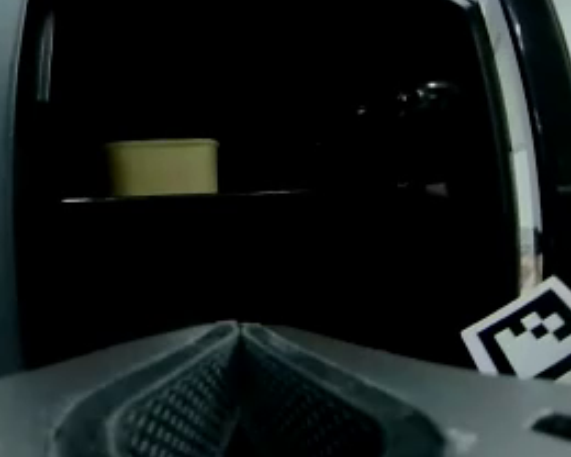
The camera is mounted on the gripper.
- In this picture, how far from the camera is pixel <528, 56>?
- Pixel <528, 56> sits about 22 centimetres away.
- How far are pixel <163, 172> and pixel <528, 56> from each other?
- It comes to 32 centimetres.
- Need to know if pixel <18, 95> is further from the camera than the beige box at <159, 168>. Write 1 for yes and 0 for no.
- 0
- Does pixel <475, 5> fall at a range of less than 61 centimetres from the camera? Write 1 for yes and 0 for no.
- 1
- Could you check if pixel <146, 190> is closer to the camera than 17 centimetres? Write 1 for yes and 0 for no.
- 0
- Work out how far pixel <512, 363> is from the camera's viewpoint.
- Roughly 16 centimetres.
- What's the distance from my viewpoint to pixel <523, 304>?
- Somewhere near 18 centimetres.
